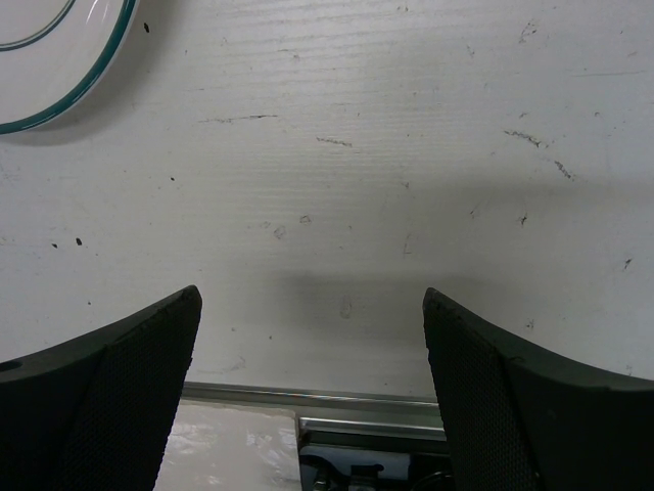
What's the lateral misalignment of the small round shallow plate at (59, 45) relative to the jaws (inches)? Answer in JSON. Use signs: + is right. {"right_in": -4.3}
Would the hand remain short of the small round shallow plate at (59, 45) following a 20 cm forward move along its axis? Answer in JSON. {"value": false}
